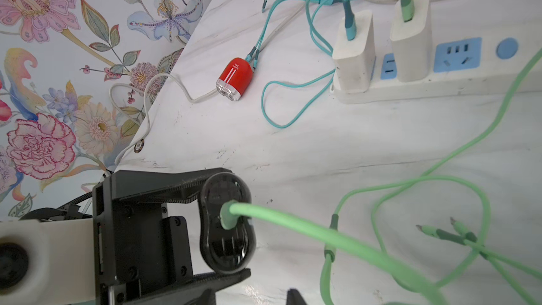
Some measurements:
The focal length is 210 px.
Should you shift left or right to be lined up with the white charger block at [353, 54]?
right
What is the full left/right, up/down, forward/back move of the jaws toward the power strip at [489, 78]? Answer in m. Count left and down and forward as positive.
[-0.222, -0.080, 0.158]
Along the approach vector, what's the offset from the TCP to the white charger block at [353, 54]? Answer in m.
0.184
